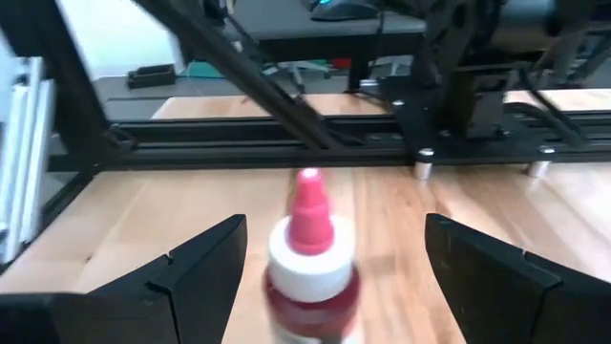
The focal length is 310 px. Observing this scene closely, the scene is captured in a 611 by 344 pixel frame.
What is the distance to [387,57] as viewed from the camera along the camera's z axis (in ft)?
1.794

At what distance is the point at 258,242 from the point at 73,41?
0.716 ft

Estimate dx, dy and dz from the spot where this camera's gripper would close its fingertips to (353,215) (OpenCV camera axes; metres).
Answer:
(0.023, 0.015, 0.131)

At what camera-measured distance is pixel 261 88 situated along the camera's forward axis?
0.816 ft

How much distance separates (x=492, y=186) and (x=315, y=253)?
0.773 ft

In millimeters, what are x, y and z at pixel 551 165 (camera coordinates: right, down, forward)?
(229, -6, 290)

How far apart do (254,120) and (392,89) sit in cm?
17.6

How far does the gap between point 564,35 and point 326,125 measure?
18.0cm

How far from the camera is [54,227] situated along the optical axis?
9.20 inches

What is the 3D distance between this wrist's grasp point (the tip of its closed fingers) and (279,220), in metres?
0.134

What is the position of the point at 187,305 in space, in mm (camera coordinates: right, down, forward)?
(-26, 28, 65)

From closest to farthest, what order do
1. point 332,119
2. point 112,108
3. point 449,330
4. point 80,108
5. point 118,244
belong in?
point 449,330, point 118,244, point 80,108, point 332,119, point 112,108

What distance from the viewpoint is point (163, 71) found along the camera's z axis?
261.9cm

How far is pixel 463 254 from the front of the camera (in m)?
0.083

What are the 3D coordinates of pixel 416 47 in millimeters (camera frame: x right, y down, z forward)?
(184, -216, 533)

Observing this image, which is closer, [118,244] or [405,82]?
[118,244]

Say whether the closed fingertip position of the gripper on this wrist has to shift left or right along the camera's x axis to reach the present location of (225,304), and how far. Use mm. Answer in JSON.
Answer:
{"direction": "left", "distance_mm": 34}

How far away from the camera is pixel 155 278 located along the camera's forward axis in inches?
2.46

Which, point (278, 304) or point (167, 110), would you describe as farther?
point (167, 110)

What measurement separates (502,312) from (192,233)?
0.205 meters

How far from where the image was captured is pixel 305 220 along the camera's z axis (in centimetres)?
8.7

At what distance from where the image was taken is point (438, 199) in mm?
255

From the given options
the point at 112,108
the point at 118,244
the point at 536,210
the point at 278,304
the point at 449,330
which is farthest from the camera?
the point at 112,108

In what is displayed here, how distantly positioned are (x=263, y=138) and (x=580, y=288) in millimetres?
280

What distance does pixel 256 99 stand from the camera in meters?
0.255

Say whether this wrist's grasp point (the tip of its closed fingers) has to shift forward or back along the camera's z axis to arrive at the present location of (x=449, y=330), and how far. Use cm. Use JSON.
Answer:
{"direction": "forward", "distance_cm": 5.7}

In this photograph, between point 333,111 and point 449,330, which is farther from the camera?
point 333,111
